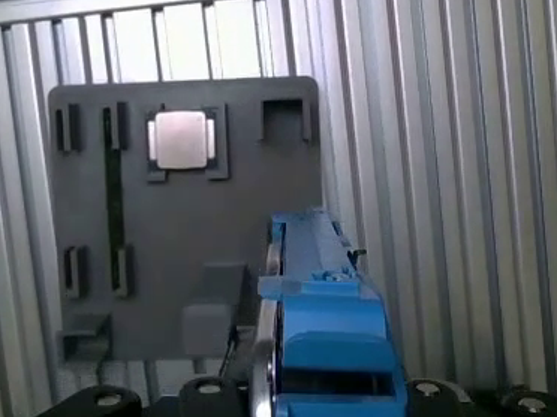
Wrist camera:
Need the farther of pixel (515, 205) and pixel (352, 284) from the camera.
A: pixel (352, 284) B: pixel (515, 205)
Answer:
B: pixel (515, 205)
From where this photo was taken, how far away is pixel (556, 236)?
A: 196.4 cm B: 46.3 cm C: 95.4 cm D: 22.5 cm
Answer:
B: 46.3 cm
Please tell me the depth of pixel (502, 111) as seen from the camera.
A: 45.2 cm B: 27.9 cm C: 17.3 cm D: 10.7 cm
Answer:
A: 45.2 cm
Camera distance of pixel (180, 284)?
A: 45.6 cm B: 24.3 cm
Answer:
A: 45.6 cm
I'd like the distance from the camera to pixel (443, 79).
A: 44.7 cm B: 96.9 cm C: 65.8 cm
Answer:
A: 44.7 cm
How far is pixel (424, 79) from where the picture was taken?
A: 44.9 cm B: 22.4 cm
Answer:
A: 44.9 cm
